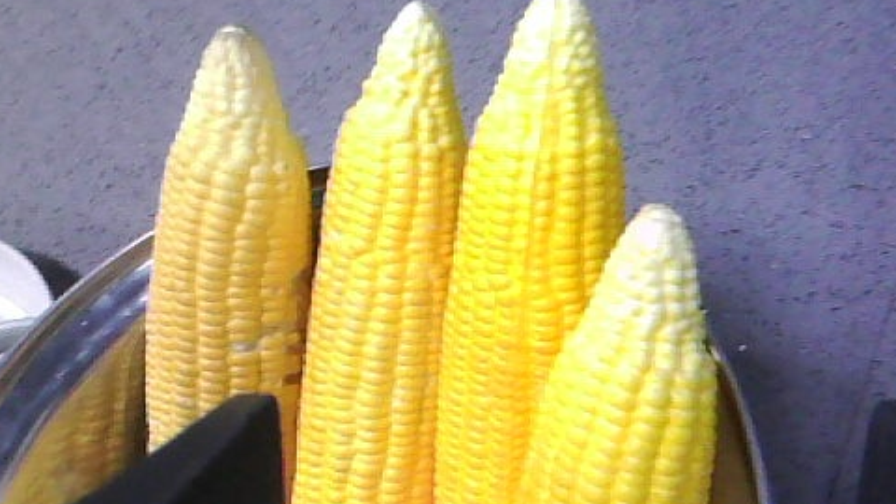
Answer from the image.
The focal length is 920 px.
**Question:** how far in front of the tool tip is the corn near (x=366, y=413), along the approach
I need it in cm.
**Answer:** 13.0 cm.

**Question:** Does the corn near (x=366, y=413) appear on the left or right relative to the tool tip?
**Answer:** Left.

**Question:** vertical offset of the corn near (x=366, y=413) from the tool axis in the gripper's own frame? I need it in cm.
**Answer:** Down 7.3 cm.

